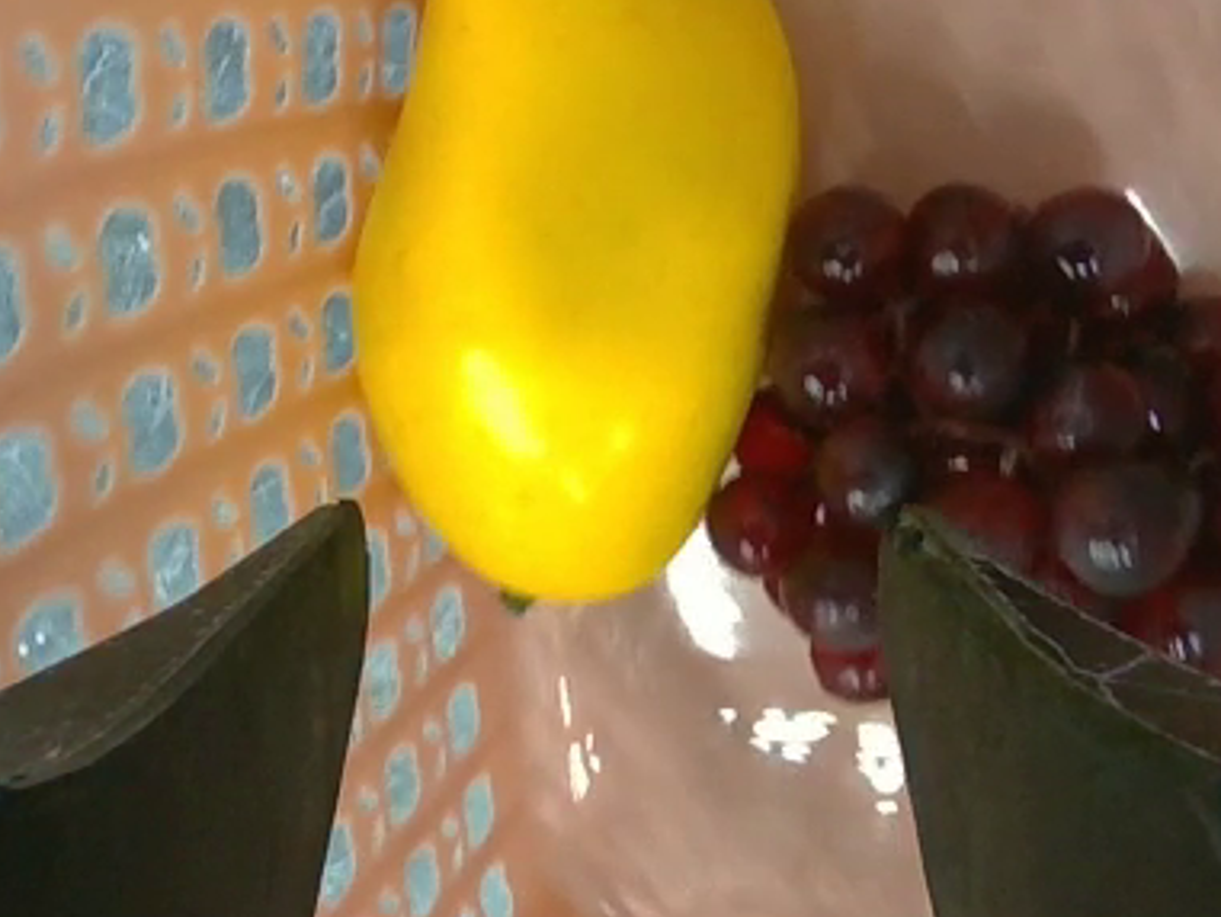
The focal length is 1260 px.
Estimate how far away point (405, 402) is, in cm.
19.0
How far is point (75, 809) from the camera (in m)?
0.073
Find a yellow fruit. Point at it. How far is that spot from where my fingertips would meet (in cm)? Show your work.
Where the fingertips would meet: pixel (618, 521), depth ≈ 14.9 cm
Yellow fruit: pixel (575, 229), depth ≈ 17.5 cm
Ahead = object depth - fingertip depth = 17.5 - 14.9 = 2.6 cm
Right of the fingertips ≈ -0.6 cm
Down from the fingertips ≈ -3.8 cm
Distance = sqrt(ahead^2 + right^2 + down^2) = sqrt(2.6^2 + (-0.6)^2 + (-3.8)^2) = 4.6 cm
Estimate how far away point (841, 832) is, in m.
0.263
